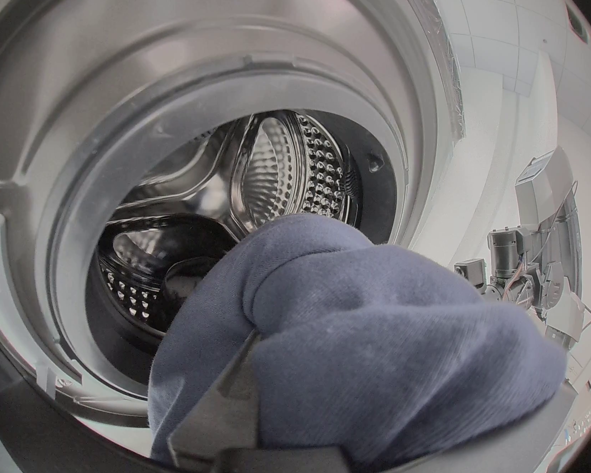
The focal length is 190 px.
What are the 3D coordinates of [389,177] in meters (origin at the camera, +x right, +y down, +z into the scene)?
(0.084, -0.051, 0.151)

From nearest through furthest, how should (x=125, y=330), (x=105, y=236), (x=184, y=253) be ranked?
(x=125, y=330)
(x=105, y=236)
(x=184, y=253)

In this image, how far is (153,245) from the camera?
0.310 meters

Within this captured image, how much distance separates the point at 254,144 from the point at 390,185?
0.292 m

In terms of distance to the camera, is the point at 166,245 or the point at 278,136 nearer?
the point at 166,245

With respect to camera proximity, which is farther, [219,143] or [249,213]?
[249,213]

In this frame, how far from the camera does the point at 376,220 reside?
0.216 m

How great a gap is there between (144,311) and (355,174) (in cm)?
42.3

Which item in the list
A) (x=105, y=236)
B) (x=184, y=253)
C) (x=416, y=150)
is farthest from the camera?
(x=184, y=253)

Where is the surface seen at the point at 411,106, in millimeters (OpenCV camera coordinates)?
(97, -103, 117)

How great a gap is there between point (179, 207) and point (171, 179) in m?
0.054

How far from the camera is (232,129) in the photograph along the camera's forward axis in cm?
29.1

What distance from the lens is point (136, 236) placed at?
0.277 metres

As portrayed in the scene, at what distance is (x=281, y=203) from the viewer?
1.555 ft

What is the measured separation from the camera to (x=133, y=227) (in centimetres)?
26.7

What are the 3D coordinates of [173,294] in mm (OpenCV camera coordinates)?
(-198, 97, 257)

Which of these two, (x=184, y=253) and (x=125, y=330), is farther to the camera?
(x=184, y=253)

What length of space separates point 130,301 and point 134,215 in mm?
169

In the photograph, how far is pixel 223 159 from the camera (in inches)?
11.88

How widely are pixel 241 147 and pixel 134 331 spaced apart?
1.086 ft

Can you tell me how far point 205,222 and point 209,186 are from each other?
75 mm

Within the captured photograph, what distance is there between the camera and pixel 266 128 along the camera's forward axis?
1.181 ft

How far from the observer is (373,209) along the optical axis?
0.209 metres
